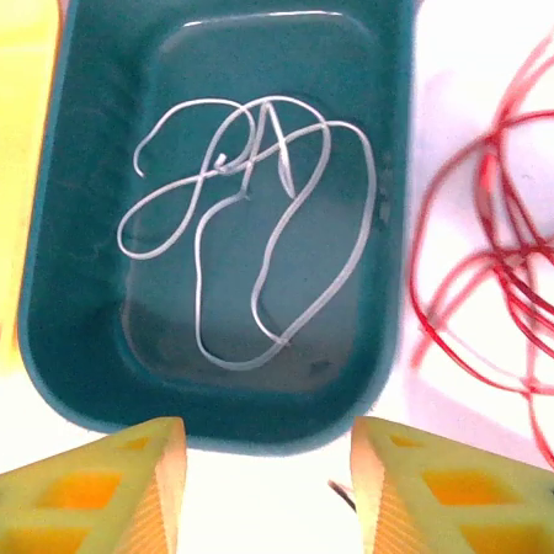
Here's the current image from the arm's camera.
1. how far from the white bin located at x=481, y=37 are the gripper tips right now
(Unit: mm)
approx 227 millimeters
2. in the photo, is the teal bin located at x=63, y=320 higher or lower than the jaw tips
In the photo, the teal bin located at x=63, y=320 appears higher than the jaw tips.
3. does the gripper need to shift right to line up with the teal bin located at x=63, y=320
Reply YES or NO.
NO
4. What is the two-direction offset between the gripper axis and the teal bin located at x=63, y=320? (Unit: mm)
It's 97 millimeters left and 55 millimeters down in the gripper's frame.
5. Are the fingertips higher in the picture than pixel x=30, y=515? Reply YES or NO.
YES.
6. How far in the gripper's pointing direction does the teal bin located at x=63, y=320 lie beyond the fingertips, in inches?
Around 5.0 inches forward.
